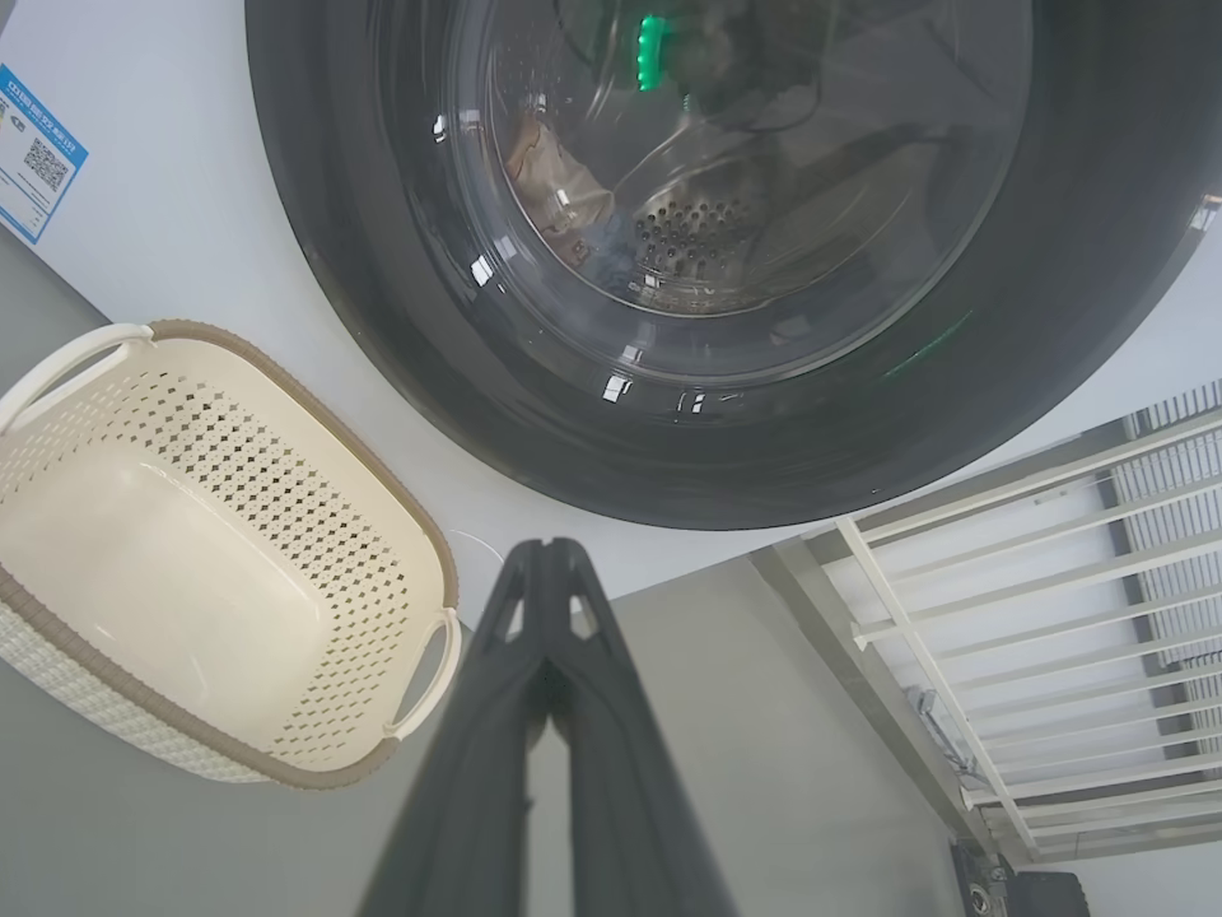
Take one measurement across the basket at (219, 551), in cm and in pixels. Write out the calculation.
True span ≈ 24.8 cm
Edge pixels: (86, 716), (330, 415)
Span in the image = √((330 - 86)² + (716 - 415)²) = 387 px
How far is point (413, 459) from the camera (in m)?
0.52
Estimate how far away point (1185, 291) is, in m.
0.35
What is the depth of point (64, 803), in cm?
36.4
